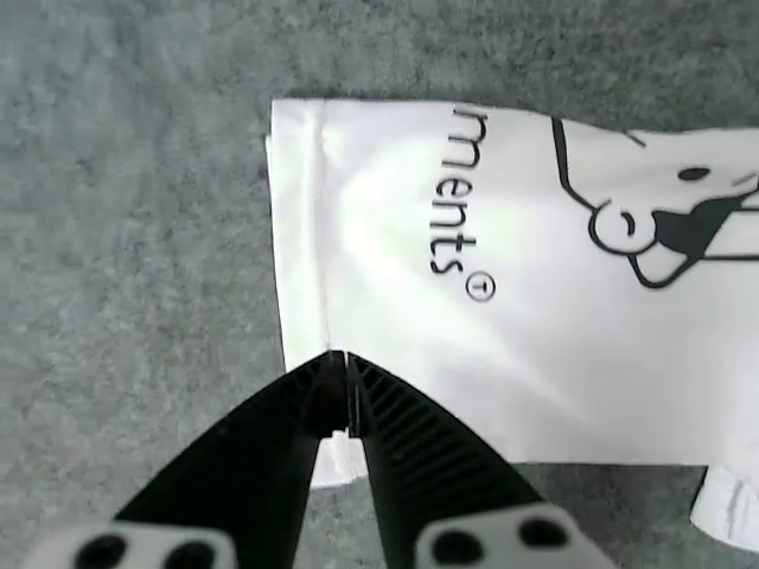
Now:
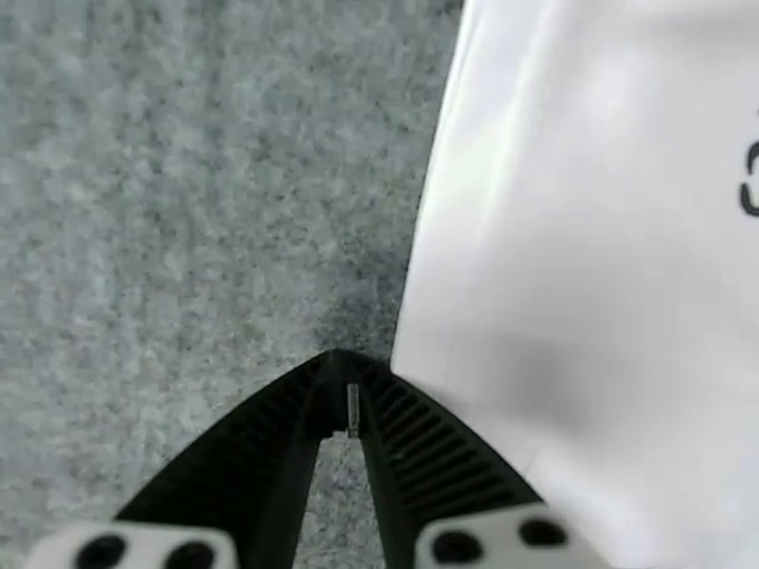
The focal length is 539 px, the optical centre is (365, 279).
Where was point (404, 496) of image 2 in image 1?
on the gripper
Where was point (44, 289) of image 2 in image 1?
[139, 384]
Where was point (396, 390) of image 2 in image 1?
on the gripper
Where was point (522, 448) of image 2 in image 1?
hidden
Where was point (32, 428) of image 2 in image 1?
[143, 457]
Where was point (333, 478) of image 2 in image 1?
hidden
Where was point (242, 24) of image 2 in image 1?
[208, 250]
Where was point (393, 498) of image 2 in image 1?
on the gripper
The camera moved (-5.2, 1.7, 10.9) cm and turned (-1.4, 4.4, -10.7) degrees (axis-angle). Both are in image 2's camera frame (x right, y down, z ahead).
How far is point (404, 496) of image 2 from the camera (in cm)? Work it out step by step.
In image 1: it moves with the camera, so can't triangulate
Depth by eye ≈ 8.5 cm
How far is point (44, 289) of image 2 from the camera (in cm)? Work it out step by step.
In image 1: (139, 384)
Lens distortion: small
Corrected for the turn = (139, 384) rotated by (1.4, -4.4, 10.7) degrees = (75, 325)
Parallax in y = 325 − 289 = 36 px
Pixels from centre = 325 − 279 = 46 px
Depth = (focal length × move down − pixels from centre × move ahead) ÷ parallax = (539 × 1.7 − 46 × 10.9) ÷ 36 = (916.3 − 501.4) ÷ 36 = 414.9 ÷ 36 = 11.5 cm
